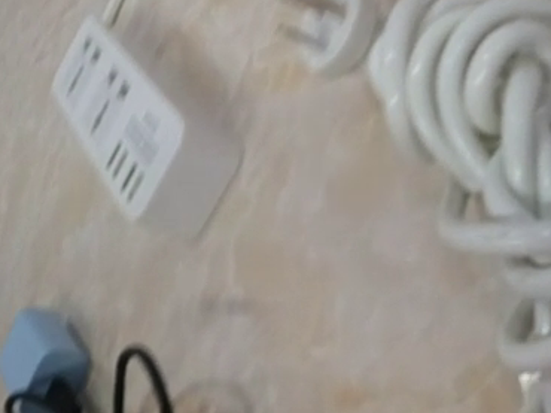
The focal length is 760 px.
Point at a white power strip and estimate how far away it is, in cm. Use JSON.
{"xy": [164, 155], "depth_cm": 30.1}
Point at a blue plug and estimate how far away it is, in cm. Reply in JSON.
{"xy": [42, 349], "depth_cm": 35.0}
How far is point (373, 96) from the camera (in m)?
0.268
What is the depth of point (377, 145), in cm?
26.1
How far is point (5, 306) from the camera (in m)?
0.462
